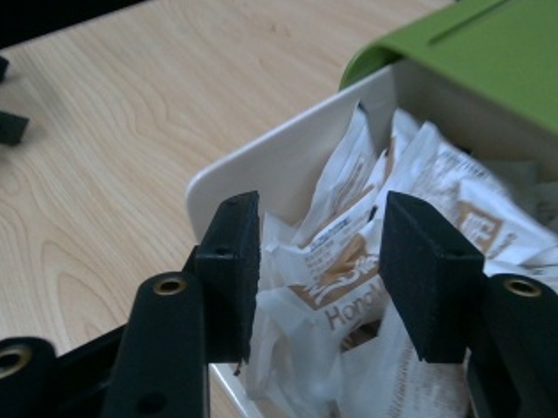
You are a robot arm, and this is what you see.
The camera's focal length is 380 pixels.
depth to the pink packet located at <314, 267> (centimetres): not found
printed packet pixel: <334, 279>
green lid pixel: <546, 76>
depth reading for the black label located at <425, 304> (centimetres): black label not visible
